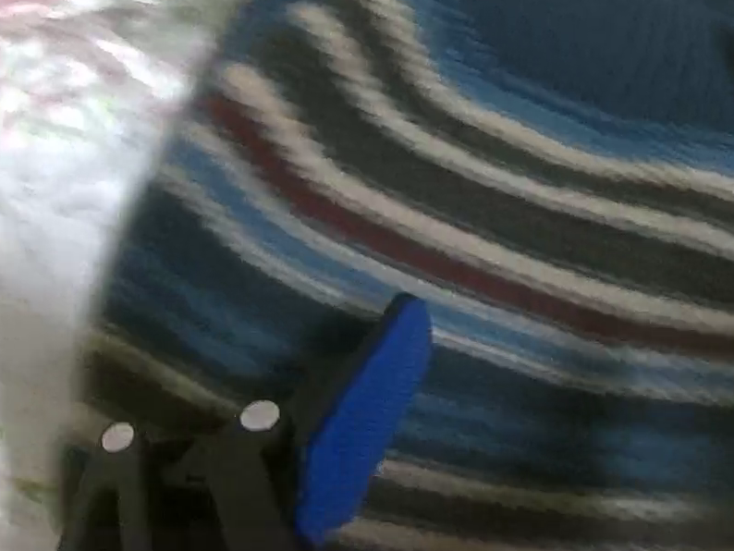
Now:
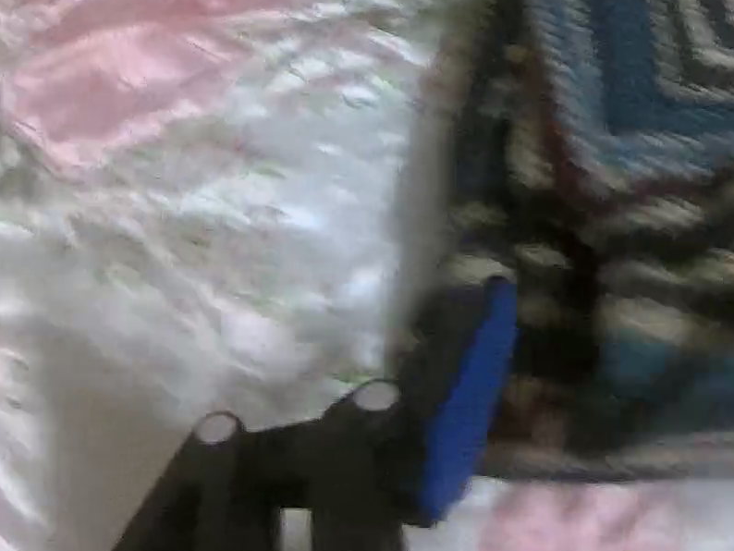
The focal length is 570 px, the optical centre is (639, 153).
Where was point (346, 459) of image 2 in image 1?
on the gripper
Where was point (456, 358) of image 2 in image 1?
on the gripper
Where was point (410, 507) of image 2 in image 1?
on the gripper
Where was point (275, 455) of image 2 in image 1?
on the gripper
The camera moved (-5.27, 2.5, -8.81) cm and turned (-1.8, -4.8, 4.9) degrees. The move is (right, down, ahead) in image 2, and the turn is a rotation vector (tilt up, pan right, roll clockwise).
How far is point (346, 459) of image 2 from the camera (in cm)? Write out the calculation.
Same point in image 1: it moves with the camera, so can't triangulate
Depth by eye ~ 6.0 cm
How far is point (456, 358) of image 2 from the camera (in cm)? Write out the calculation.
Same point in image 1: it moves with the camera, so can't triangulate
Depth by eye ~ 8.5 cm
